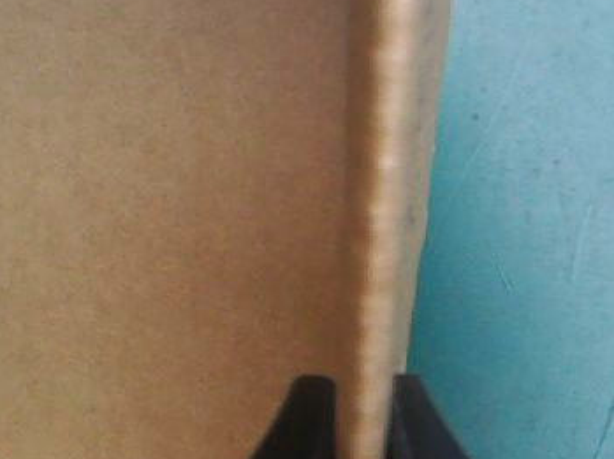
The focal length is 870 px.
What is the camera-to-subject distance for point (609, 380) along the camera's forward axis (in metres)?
0.284

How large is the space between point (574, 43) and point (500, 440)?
5.34 inches

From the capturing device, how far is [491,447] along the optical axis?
29.0 cm

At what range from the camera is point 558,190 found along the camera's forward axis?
288 mm

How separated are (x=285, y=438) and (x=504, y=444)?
207 millimetres

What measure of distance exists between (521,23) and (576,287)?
91mm

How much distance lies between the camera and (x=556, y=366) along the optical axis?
0.941 feet

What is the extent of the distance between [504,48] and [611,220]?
0.224 ft

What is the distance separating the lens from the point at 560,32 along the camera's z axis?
0.288 meters

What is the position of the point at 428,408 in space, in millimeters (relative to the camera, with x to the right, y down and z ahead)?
(15, 22, 108)

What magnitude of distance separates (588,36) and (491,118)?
42 mm

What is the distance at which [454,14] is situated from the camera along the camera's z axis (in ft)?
0.965

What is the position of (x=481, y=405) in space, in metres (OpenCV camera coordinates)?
(0.058, 0.059, 0.291)

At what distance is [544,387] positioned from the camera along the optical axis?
287mm

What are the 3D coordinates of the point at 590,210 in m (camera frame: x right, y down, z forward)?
(0.094, -0.006, 0.286)

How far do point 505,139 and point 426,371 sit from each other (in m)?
0.083

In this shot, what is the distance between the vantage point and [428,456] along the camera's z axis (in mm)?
95

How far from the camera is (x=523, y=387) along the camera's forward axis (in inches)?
11.36
